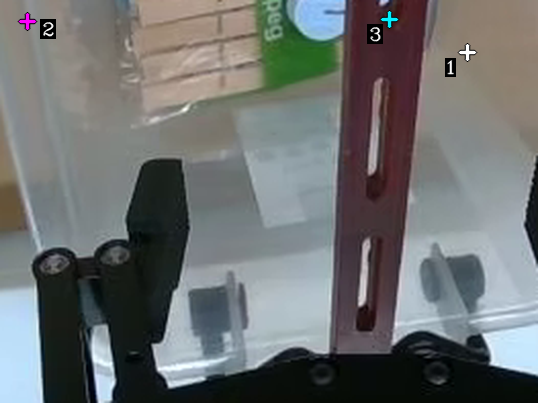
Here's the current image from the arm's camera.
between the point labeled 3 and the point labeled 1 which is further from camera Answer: point labeled 1
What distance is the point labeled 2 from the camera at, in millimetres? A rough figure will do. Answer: 194
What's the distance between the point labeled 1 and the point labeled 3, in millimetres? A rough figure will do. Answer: 207
